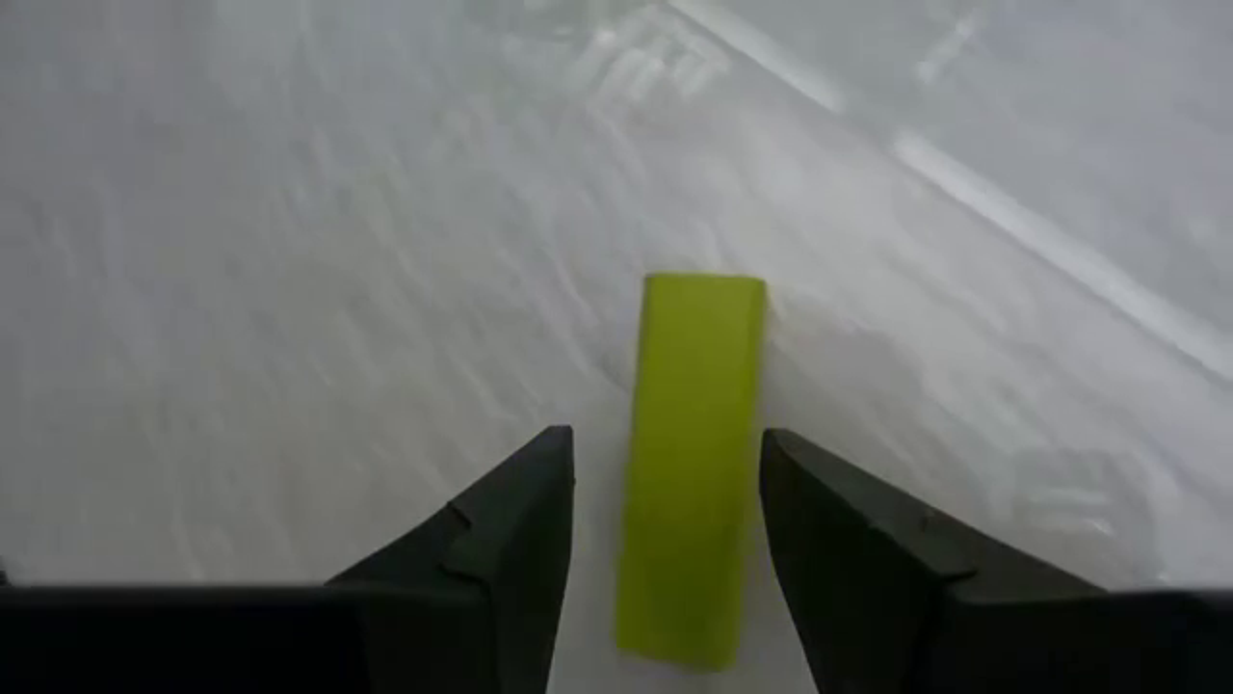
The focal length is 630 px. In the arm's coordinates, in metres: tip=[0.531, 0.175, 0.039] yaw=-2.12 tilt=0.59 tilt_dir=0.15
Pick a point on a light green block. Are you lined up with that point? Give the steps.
Light green block: pixel (688, 463)
Spot straight below the gripper: (701, 449)
Gap right in the image ≈ -0.003 m
Gap up in the image ≈ -0.003 m
Image right, in the arm's axes = (cos(yaw), sin(yaw)) = (cos(-2.12), sin(-2.12)) = (-0.522, -0.853)
Image up, in the arm's axes = (-sin(yaw), cos(yaw)) = (0.853, -0.522)
Move = gap right · image right + gap up · image up = -0.003 · (-0.522, -0.853) + (-0.003) · (0.853, -0.522) = (-0.001, 0.004) m
New position = tip + move = (0.531, 0.175) + (-0.001, 0.004) = (0.530, 0.179) m
Distance to move = √((-0.001)² + 0.004²) = 0.004 m
Lined up (within 0.02 m)? 0.004 < 0.02, so yes
